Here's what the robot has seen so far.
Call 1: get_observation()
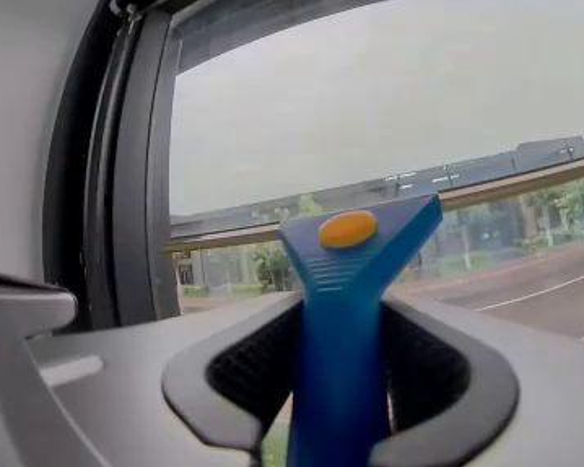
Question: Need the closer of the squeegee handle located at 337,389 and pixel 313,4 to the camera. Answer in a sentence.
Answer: The squeegee handle located at 337,389 and pixel 313,4 differ in depth, and the closer of them is the squeegee handle located at 337,389.

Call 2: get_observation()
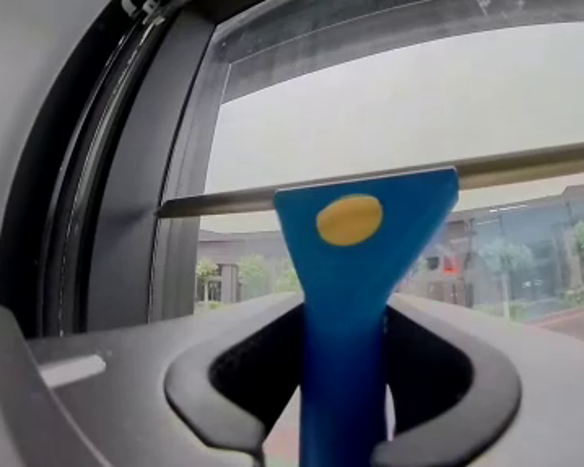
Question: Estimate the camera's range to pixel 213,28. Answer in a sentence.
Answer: The scene depth at pixel 213,28 is 24.6cm.

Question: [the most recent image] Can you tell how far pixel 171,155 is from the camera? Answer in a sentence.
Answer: The camera sees pixel 171,155 at a depth of 22.0cm.

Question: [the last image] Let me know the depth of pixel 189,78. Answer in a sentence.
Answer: The photo places pixel 189,78 at a depth of 22.9cm.

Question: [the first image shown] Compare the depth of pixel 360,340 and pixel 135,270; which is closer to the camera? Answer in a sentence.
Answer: Of pixel 360,340 and pixel 135,270, the lower depth value goes to pixel 360,340.

